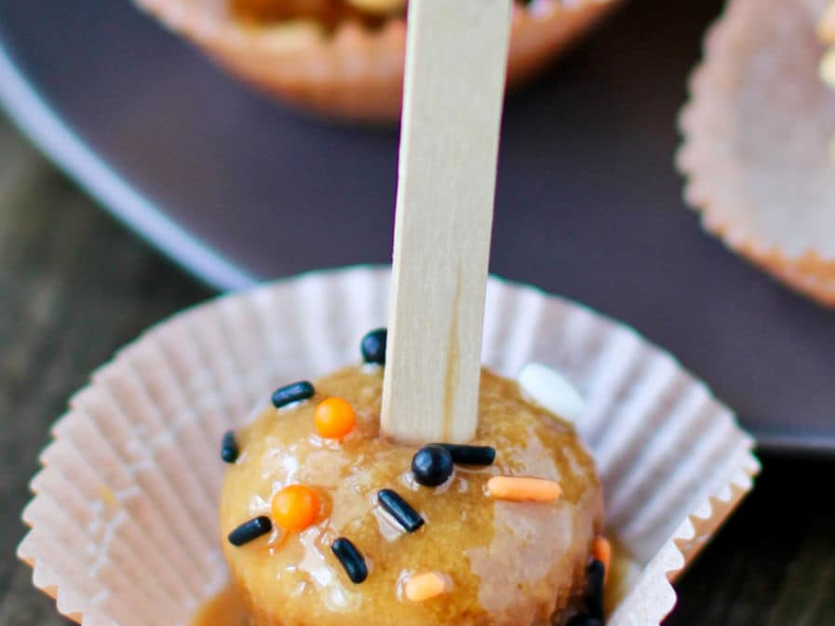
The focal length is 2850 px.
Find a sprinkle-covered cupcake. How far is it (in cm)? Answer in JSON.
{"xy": [419, 554], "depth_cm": 26.7}
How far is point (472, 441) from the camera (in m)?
0.276
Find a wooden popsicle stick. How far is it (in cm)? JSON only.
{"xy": [455, 22], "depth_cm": 25.2}
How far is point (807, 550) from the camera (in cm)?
30.7
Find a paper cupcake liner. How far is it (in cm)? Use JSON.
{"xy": [181, 472], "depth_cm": 29.2}
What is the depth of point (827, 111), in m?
0.342
